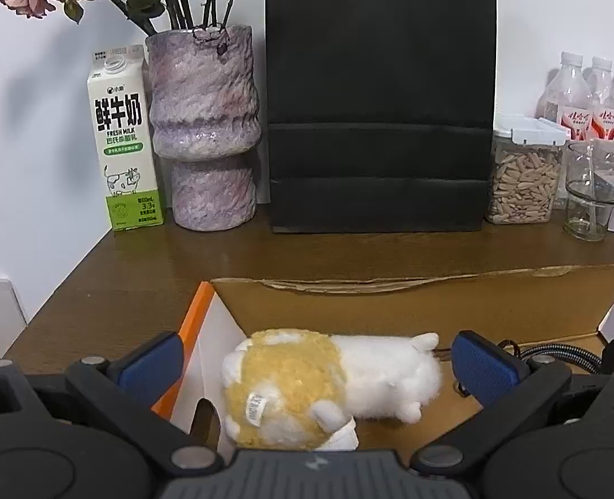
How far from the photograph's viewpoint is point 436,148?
451 mm

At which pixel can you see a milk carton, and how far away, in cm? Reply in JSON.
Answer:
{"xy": [125, 145], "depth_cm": 48.1}

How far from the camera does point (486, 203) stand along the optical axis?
47.2cm

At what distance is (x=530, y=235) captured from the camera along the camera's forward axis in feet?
1.548

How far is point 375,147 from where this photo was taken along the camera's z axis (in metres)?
0.456

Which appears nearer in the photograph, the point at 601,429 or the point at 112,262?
the point at 601,429

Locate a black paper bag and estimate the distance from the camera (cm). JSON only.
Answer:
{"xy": [382, 90], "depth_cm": 42.9}

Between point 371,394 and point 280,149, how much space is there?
314mm

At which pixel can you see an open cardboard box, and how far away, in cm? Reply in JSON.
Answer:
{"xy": [412, 300], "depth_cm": 27.7}

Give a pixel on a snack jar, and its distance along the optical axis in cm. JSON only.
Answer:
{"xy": [525, 174], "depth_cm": 46.3}

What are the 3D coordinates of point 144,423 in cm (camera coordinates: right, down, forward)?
(-3.0, 3.3, 7.0)

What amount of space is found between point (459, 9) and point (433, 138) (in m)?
0.151

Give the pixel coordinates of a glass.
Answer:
[596,191]

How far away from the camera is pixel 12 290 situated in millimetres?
722

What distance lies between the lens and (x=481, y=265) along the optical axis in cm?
41.9

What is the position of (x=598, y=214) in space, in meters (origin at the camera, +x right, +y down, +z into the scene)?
(0.373, -0.041, 0.445)

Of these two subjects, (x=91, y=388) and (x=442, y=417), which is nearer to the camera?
(x=91, y=388)

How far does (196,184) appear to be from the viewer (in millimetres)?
487

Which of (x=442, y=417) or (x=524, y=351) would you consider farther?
(x=524, y=351)

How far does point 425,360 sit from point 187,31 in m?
0.385

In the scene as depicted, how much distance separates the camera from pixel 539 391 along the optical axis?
78 mm

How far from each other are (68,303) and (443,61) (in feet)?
1.536
